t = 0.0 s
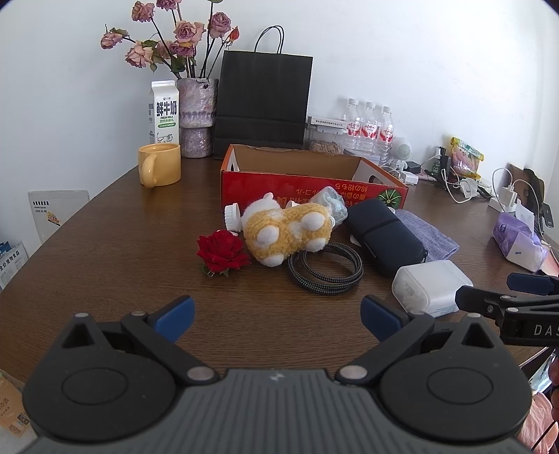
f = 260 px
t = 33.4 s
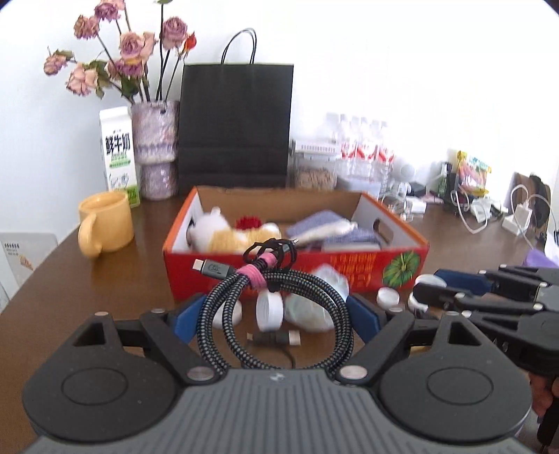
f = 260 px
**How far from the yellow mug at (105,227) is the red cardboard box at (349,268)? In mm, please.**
The 3D distance between the red cardboard box at (349,268) and the yellow mug at (105,227) comes to 366 mm.

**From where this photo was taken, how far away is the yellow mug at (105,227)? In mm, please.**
The distance from the camera to the yellow mug at (105,227) is 350 mm.

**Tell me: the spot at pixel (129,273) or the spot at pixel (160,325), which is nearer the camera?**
When the spot at pixel (129,273) and the spot at pixel (160,325) are compared by distance to the camera, the closer is the spot at pixel (160,325).

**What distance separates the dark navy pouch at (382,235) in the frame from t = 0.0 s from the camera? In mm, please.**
The dark navy pouch at (382,235) in the frame from t = 0.0 s lies at roughly 331 mm from the camera.

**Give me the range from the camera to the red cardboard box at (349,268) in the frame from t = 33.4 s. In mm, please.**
The red cardboard box at (349,268) in the frame from t = 33.4 s is at a depth of 295 mm.

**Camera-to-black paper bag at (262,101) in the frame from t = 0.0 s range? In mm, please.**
From where the picture was taken, the black paper bag at (262,101) in the frame from t = 0.0 s is about 662 mm away.

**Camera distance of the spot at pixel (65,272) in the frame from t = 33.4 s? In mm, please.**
The image puts the spot at pixel (65,272) in the frame from t = 33.4 s at a depth of 303 mm.

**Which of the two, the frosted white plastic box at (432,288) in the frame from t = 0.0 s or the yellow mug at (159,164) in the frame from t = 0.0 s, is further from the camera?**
Out of the frosted white plastic box at (432,288) in the frame from t = 0.0 s and the yellow mug at (159,164) in the frame from t = 0.0 s, the one further from the camera is the yellow mug.

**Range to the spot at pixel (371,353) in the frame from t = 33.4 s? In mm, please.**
The distance between the lens and the spot at pixel (371,353) in the frame from t = 33.4 s is 68 mm.

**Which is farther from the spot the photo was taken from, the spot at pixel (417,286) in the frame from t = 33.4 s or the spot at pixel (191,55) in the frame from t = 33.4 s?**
Of the spot at pixel (417,286) in the frame from t = 33.4 s and the spot at pixel (191,55) in the frame from t = 33.4 s, the one with the larger depth is the spot at pixel (191,55) in the frame from t = 33.4 s.

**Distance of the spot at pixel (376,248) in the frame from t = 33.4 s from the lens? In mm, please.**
The distance between the lens and the spot at pixel (376,248) in the frame from t = 33.4 s is 346 mm.

